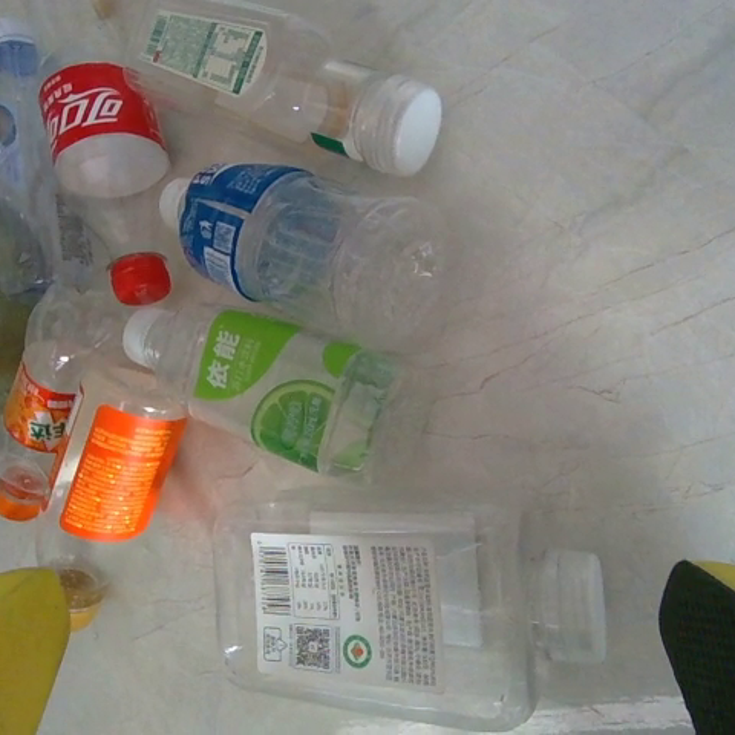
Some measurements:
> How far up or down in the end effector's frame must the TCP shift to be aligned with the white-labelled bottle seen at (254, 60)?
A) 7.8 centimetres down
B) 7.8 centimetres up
B
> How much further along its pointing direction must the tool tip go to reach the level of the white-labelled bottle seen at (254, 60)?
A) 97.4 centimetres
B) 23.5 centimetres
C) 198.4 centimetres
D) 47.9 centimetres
B
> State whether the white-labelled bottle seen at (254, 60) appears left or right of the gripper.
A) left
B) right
A
